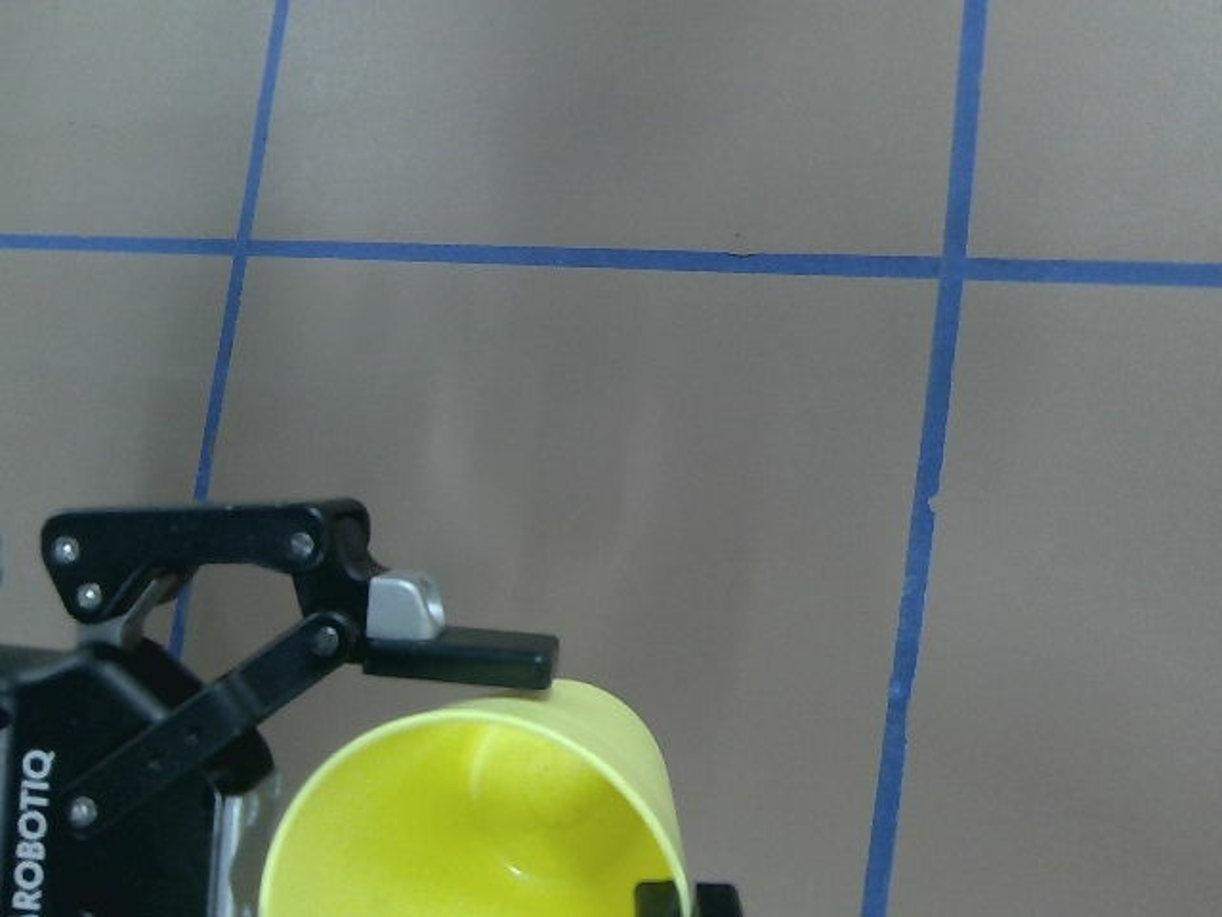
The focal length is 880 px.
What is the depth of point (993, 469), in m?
0.376
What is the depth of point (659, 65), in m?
0.448
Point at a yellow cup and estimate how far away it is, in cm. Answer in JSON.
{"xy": [516, 803], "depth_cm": 22.6}
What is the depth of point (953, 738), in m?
0.370
